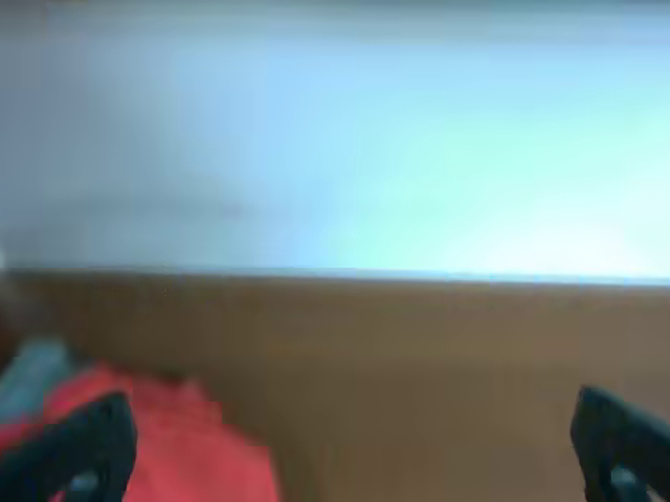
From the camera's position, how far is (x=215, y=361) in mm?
598

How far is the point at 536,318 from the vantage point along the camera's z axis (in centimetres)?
63.7

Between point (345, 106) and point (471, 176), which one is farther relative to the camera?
point (471, 176)

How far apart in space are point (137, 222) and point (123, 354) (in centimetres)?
18.3

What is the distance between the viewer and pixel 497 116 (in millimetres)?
503

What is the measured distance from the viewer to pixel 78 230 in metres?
0.671

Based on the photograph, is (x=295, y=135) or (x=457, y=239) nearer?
(x=295, y=135)

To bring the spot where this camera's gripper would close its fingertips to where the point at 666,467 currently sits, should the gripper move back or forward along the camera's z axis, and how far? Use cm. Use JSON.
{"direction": "back", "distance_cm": 3.0}

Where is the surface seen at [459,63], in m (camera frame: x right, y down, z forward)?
(0.131, -0.196, 0.465)

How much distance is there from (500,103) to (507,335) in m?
0.313

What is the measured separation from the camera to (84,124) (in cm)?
54.9

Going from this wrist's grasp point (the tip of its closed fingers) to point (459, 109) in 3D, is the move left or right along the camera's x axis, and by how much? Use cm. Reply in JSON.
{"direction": "right", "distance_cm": 13.7}

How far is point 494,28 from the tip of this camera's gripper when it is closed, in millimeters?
455

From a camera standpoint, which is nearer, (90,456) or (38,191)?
(90,456)

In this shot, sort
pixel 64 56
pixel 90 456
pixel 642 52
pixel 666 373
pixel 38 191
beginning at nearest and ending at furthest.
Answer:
pixel 90 456 → pixel 642 52 → pixel 64 56 → pixel 666 373 → pixel 38 191

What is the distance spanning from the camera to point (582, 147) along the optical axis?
522mm

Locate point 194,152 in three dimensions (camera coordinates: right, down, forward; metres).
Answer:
(-0.172, -0.121, 0.567)

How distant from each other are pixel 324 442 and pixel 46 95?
1.663ft

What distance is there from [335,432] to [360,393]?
5.8 cm

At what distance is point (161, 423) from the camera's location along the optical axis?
1.427 ft

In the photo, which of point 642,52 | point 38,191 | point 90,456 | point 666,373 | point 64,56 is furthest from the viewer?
point 38,191

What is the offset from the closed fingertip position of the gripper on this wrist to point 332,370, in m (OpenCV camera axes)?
(-0.006, 0.120, 0.490)

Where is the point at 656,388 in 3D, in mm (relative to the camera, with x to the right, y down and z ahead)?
(412, 176, 554)

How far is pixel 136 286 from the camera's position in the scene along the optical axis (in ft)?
2.278

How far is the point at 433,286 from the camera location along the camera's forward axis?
2.243 ft

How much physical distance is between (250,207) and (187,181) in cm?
8.6

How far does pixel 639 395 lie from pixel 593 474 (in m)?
0.589
